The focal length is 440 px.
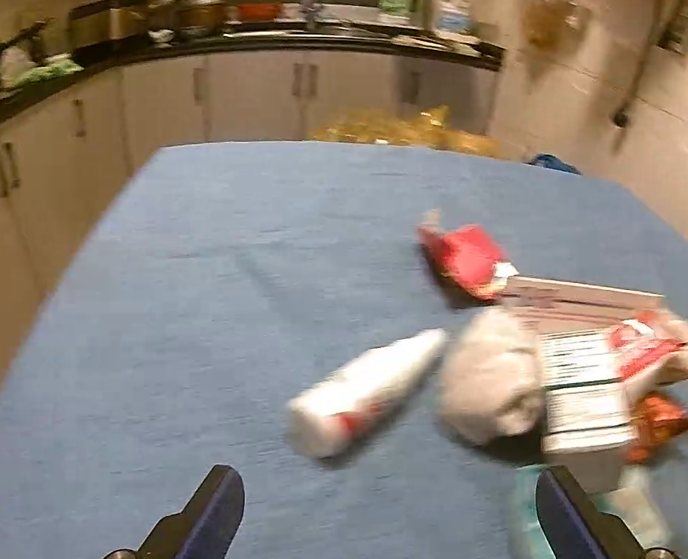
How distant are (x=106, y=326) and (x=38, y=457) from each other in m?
0.099

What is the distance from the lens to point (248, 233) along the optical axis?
34.6 centimetres

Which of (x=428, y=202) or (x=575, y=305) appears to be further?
(x=428, y=202)

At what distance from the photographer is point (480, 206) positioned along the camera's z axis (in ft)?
1.403

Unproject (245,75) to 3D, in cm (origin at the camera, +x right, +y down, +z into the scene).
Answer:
(-36.4, -74.7, 142.3)

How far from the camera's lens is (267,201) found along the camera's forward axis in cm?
39.7

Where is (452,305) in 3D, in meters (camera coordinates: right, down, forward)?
(0.073, 0.017, 0.287)

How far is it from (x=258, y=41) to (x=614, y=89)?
114.5cm

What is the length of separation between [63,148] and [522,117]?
4.657 ft

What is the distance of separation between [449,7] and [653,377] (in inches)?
75.59

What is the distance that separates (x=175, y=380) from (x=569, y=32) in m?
1.225

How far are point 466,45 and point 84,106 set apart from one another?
4.239 feet

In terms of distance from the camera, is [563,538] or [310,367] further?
[310,367]

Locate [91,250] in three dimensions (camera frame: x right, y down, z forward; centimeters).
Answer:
(-21.1, -3.2, 31.9)

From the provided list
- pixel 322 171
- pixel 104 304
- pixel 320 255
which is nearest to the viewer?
pixel 104 304

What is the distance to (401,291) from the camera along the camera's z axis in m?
0.296

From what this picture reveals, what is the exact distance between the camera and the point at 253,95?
1470 mm

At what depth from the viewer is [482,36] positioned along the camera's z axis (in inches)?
61.50

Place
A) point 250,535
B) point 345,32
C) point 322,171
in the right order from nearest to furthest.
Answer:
point 250,535, point 322,171, point 345,32

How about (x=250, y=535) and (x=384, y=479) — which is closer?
(x=250, y=535)

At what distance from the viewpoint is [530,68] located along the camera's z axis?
116.1 centimetres

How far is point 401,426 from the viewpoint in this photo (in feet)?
0.668

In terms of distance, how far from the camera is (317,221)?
0.371 metres
